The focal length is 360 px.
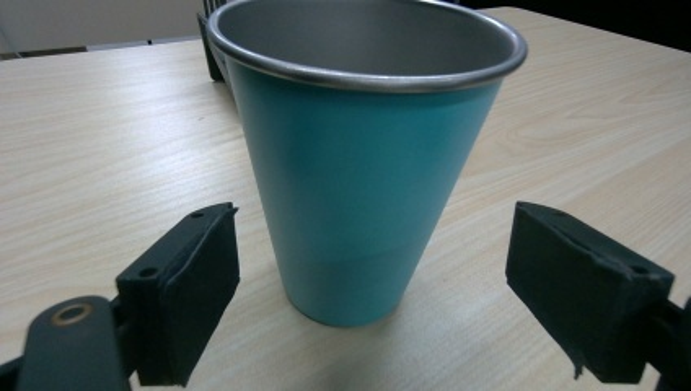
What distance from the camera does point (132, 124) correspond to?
10.44 inches

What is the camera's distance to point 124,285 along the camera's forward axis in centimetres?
6.3

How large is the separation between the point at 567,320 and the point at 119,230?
19.7cm

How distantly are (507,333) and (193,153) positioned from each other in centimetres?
21.4

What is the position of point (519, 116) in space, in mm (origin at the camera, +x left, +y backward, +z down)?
(-157, -318, -72)

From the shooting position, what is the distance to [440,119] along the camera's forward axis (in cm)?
8.0

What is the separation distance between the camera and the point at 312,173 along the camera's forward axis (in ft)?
0.300

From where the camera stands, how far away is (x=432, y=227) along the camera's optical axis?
0.125 meters

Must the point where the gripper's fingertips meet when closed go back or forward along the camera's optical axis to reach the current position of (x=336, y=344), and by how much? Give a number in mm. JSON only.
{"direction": "forward", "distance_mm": 30}

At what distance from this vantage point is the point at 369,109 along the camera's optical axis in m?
0.075

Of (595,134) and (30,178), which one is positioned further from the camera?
(595,134)

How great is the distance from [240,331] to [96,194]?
5.07 inches

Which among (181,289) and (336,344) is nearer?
(181,289)

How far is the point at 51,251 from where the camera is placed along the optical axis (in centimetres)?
17.0

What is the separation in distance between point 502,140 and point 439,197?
0.668ft

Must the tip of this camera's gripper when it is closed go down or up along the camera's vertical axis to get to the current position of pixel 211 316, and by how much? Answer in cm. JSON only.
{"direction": "down", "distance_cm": 2.1}

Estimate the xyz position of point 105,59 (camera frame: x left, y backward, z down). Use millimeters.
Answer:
(249, -363, -141)

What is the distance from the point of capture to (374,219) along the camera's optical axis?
102 mm

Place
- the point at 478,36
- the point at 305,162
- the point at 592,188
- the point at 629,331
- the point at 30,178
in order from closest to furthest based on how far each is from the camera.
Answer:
the point at 629,331, the point at 305,162, the point at 478,36, the point at 30,178, the point at 592,188

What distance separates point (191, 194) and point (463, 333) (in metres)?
0.164

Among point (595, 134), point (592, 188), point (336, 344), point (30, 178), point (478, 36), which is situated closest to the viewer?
point (478, 36)

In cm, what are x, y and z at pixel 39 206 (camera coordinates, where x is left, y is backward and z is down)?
(16.7, -19.2, 0.6)

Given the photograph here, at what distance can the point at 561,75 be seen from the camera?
16.14 inches

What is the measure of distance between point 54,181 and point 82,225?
0.163 ft

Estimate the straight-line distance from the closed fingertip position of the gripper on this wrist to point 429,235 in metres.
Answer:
0.026

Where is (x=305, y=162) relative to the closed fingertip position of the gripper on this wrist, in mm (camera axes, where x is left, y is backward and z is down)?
(20, 24, -16)
